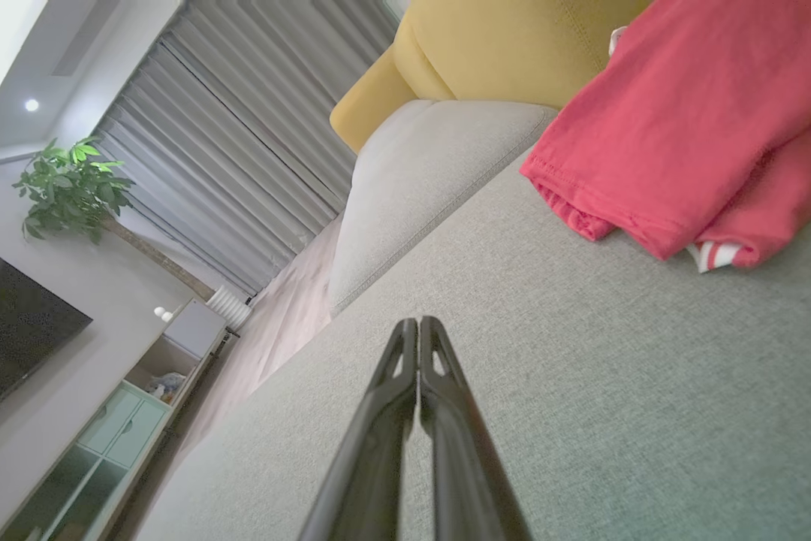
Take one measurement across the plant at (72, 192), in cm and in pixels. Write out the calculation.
Physical size ≈ 73.3 cm
Edge pixels: (34, 236), (100, 161)
Size in the image = √((100 - 34)² + (236 - 161)²) = 100 px
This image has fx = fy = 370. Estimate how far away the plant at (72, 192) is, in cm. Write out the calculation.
Distance from the camera = focal length × physical size / size in the image = 370 × 73.3 / 100 = 271.2 cm
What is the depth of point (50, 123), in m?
3.074
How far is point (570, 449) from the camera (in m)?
0.163
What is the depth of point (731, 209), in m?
0.162
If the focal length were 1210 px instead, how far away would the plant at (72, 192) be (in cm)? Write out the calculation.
Distance from the camera = focal length × physical size / size in the image = 1210 × 73.3 / 100 = 886.9 cm
